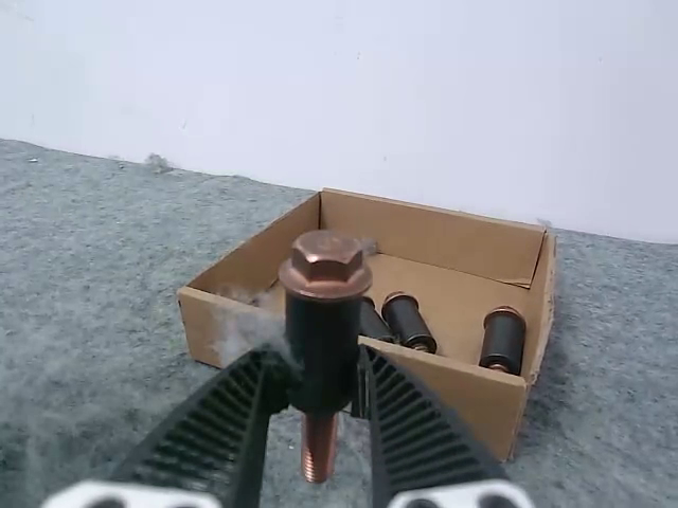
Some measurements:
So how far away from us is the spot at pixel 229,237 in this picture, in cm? 37.5
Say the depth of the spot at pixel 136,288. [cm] 30.7
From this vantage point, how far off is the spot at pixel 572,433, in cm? 20.3
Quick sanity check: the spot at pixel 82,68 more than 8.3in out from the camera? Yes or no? Yes.
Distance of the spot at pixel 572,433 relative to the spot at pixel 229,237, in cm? 27.1
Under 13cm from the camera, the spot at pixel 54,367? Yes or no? No.
